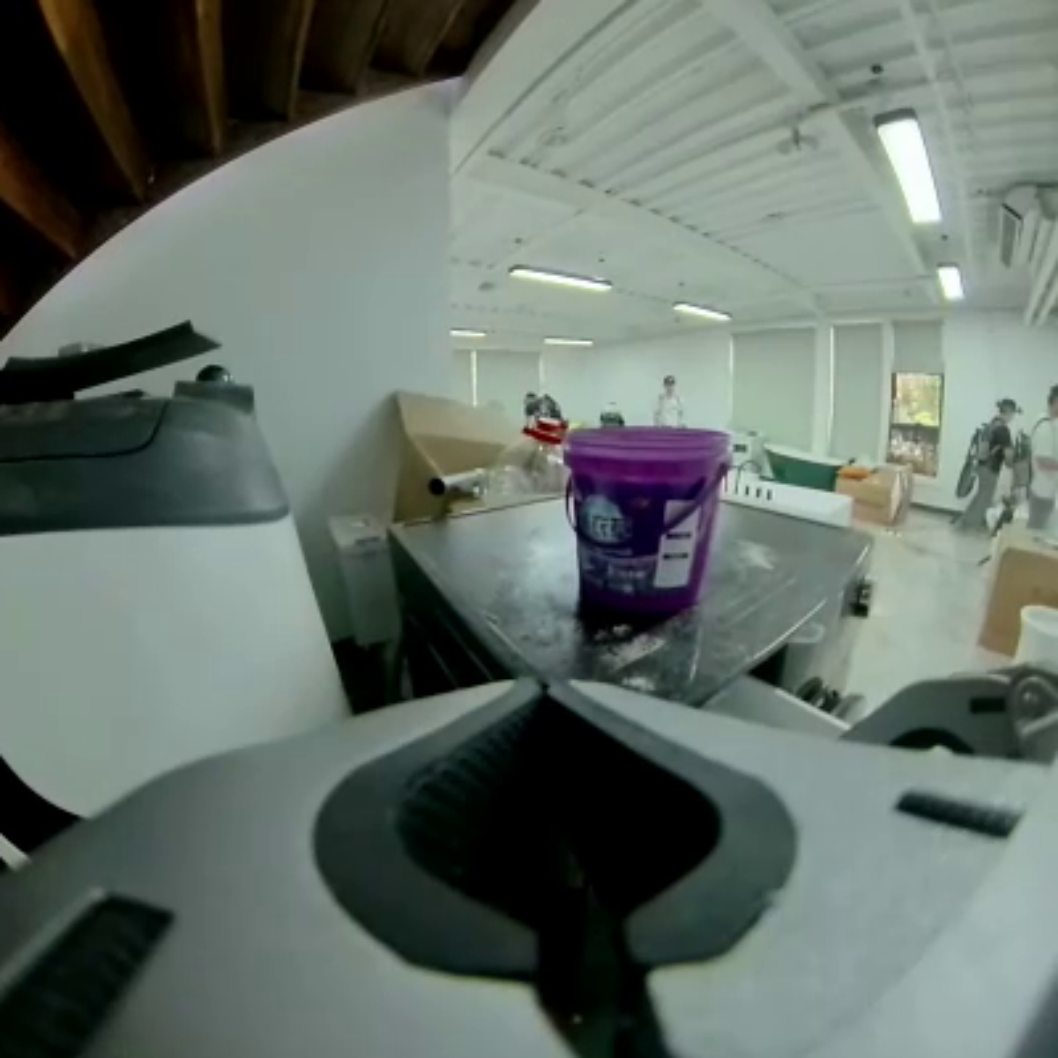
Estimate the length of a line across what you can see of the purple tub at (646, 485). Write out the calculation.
Actual span: about 12.7 cm
Edges: (572, 521), (712, 521)
Span in pixels = 712 - 572 = 140 px
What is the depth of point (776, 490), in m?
2.948
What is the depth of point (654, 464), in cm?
31.6
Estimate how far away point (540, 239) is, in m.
3.193
